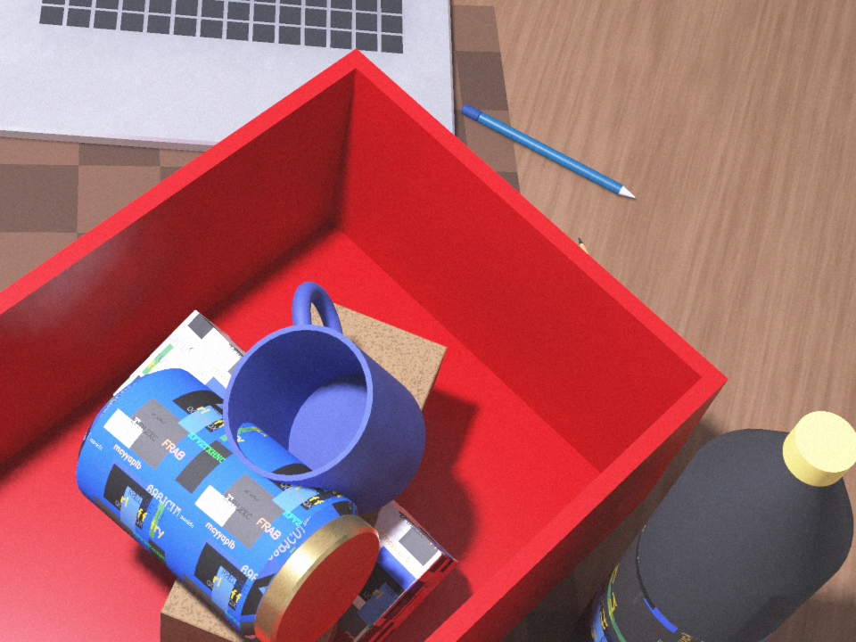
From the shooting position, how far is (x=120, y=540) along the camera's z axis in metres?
0.949

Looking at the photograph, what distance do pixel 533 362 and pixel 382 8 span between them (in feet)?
1.088

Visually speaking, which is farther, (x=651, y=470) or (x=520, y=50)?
(x=520, y=50)

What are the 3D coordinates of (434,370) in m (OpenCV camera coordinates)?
(0.004, 0.029, 0.931)

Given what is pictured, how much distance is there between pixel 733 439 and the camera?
2.512 ft

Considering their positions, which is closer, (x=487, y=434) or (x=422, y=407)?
(x=422, y=407)

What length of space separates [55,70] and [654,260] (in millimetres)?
445

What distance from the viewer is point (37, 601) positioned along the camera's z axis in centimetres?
92.3

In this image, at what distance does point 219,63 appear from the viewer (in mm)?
1128

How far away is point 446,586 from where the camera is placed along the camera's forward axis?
3.171ft

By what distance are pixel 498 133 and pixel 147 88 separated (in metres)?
0.256

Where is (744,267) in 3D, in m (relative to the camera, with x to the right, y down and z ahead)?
(0.228, -0.039, 1.126)

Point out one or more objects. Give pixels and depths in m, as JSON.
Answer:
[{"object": "pen", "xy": [545, 151], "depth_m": 1.140}, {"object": "jar", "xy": [225, 510], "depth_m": 0.785}]

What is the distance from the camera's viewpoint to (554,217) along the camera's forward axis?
1122 millimetres

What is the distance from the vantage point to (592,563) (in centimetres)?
99.4

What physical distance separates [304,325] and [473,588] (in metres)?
0.243

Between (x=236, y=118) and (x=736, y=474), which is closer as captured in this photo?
(x=736, y=474)

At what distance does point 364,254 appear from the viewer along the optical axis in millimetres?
1077
